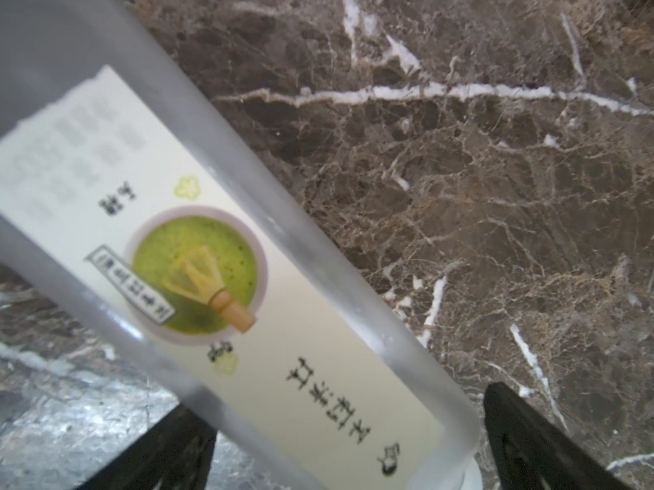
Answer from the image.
depth reading for the spot at pixel (47, 414): 11.7 cm.
depth to the spot at pixel (377, 66): 12.6 cm.
distance the spot at pixel (47, 414) to the spot at pixel (324, 408): 11.7 cm.
